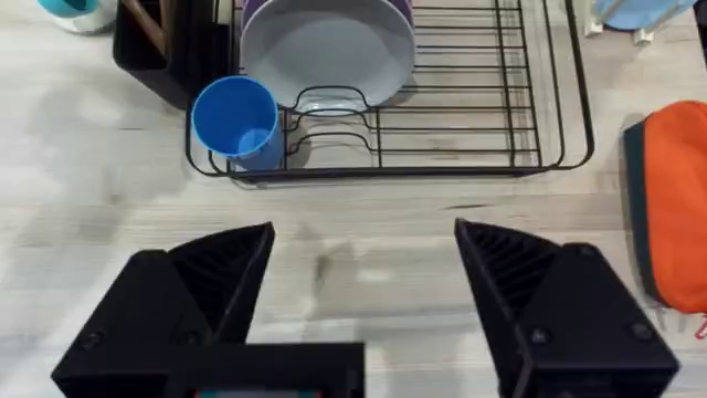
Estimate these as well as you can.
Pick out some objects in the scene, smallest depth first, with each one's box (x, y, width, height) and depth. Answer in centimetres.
- black utensil holder: [113, 0, 100, 109]; 37.5 cm
- brown wooden utensil: [123, 0, 44, 57]; 39.0 cm
- blue plastic cup: [191, 76, 93, 94]; 42.2 cm
- white and purple bowl: [241, 0, 174, 115]; 42.5 cm
- orange pouch: [634, 102, 73, 211]; 43.9 cm
- black wire dish rack: [186, 0, 408, 184]; 50.7 cm
- white wooden stand: [584, 0, 96, 45]; 51.4 cm

